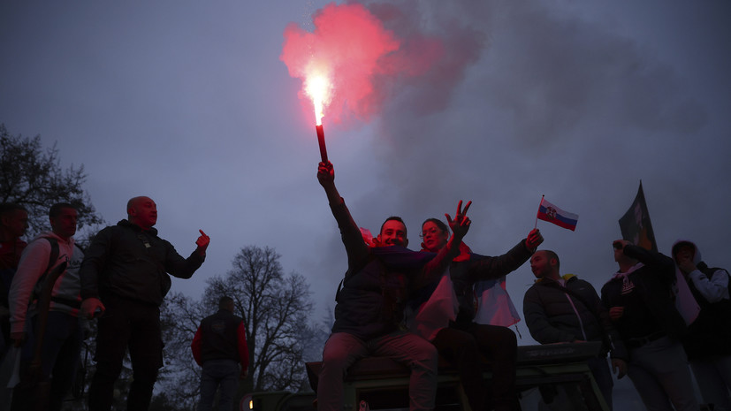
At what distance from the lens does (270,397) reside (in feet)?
13.8

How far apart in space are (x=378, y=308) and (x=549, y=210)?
2.95 meters

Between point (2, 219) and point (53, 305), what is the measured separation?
3.96 feet

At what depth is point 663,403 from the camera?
15.0 ft

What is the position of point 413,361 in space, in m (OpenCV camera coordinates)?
(0.36, 1.17, 3.53)

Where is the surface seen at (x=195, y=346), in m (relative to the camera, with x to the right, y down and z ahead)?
(-2.75, 2.29, 7.66)

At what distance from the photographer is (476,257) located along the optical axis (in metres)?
4.79

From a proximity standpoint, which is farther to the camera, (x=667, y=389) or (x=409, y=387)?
(x=667, y=389)

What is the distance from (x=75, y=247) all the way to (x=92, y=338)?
56.5ft

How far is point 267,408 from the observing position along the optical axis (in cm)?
414

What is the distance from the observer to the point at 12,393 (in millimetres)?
3678

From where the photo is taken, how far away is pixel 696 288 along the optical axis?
16.2 ft

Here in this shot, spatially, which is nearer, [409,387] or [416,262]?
[409,387]

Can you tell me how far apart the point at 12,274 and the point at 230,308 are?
4.09 metres

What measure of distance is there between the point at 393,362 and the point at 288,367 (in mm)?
23968

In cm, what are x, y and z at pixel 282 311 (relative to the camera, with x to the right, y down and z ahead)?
(-488, 623, 2773)

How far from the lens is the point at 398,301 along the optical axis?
3.99 meters

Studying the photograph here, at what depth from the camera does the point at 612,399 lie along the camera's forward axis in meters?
5.15

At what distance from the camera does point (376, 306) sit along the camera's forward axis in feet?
12.8

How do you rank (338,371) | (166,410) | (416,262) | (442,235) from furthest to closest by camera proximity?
(166,410), (442,235), (416,262), (338,371)

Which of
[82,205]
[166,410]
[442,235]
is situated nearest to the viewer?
[442,235]

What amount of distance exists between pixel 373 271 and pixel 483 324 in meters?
1.07
